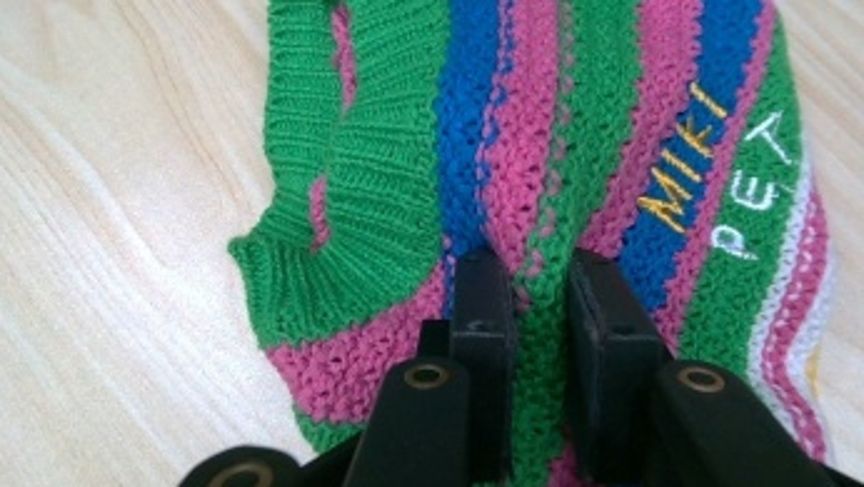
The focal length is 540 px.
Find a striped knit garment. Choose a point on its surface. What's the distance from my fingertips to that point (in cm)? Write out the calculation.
Where the fingertips would meet: at (519, 281), depth ≈ 11.2 cm
Striped knit garment: at (533, 101), depth ≈ 10.1 cm
Forward = object depth - fingertip depth = 10.1 - 11.2 = -1.1 cm
Right of the fingertips ≈ 0.2 cm
Down from the fingertips ≈ -3.4 cm
Distance = √(forward² + right² + down²) = √((-1.1)² + 0.2² + (-3.4)²) = 3.6 cm
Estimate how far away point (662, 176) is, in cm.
12.1
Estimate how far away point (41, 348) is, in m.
0.153
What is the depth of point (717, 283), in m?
0.116
